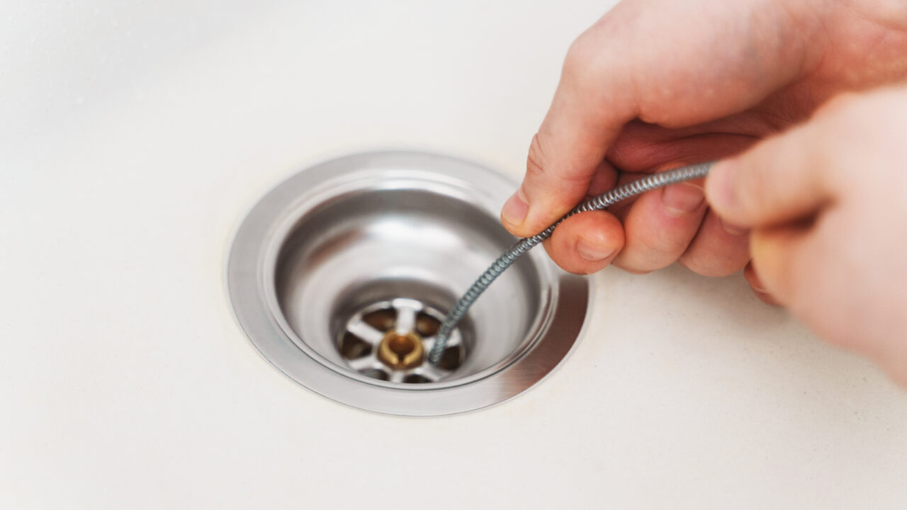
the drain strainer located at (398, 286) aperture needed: 11.7 cm
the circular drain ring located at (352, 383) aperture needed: 10.2 cm
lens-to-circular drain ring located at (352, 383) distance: 27.6 cm
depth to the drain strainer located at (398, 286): 35.4 cm
